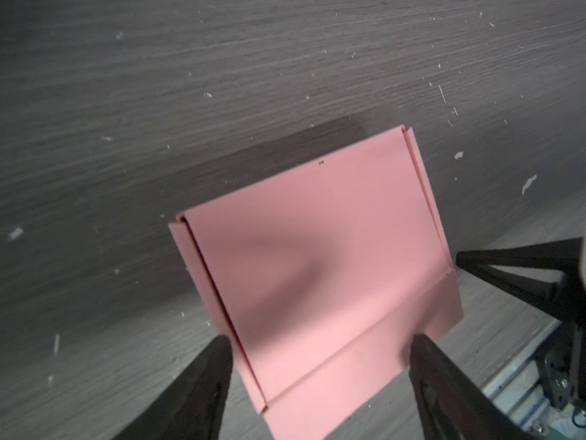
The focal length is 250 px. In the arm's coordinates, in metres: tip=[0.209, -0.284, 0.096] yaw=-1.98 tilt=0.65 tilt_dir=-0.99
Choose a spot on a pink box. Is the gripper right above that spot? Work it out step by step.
Pink box: pixel (318, 257)
Going straight down, the gripper lands at: (292, 322)
Error right in the image ≈ 0.014 m
Error up in the image ≈ 0.030 m
Image right, in the arm's axes = (cos(yaw), sin(yaw)) = (cos(-1.98), sin(-1.98)) = (-0.398, -0.917)
Image up, in the arm's axes = (-sin(yaw), cos(yaw)) = (0.917, -0.398)
Move = error right × image right + error up × image up = 0.014 × (-0.398, -0.917) + 0.030 × (0.917, -0.398) = (0.022, -0.025) m
New position = tip + move = (0.209, -0.284) + (0.022, -0.025) = (0.231, -0.309) m
Distance to move = √(0.022² + (-0.025)²) = 0.033 m
Lined up (within 0.02 m)? 0.033 ≥ 0.02, so no
